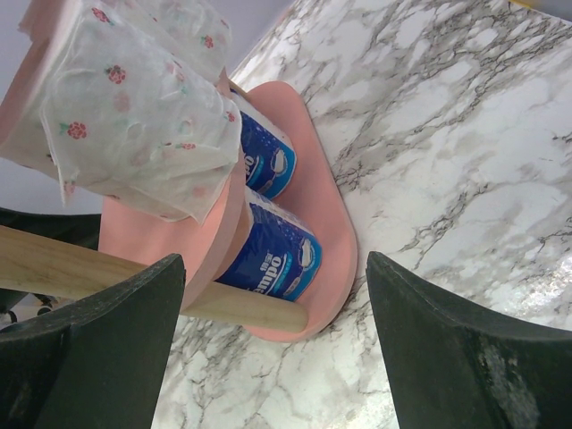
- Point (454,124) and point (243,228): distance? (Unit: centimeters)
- Approximately 24.7 centimetres
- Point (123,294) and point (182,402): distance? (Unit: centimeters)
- Approximately 44.2 centimetres
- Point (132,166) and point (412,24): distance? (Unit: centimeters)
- Approximately 40.6 centimetres
